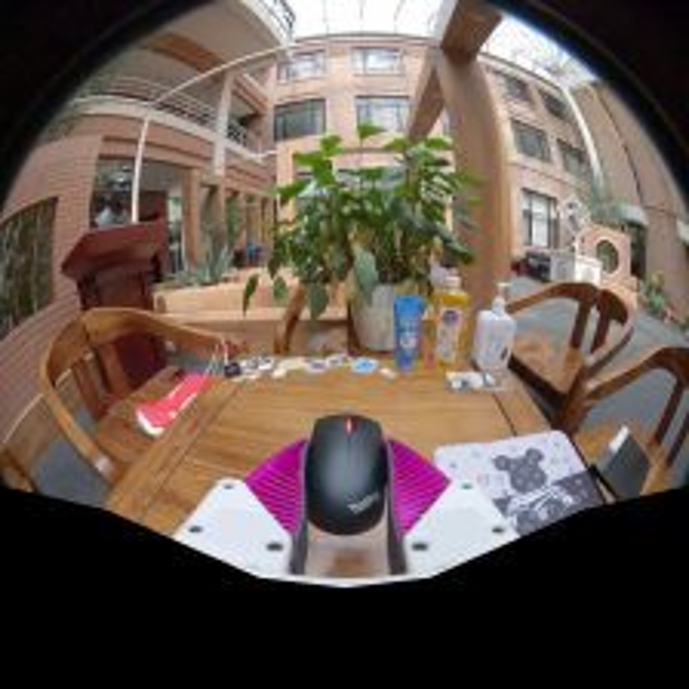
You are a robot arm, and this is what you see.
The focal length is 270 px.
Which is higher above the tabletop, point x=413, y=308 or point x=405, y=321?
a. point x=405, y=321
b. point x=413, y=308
b.
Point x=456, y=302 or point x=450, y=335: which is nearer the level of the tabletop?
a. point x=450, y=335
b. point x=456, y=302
a.
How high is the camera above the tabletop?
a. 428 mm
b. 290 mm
b.
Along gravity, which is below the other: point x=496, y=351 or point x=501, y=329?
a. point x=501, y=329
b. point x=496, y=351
b.
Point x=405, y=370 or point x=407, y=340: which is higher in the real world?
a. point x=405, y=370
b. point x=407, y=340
b.
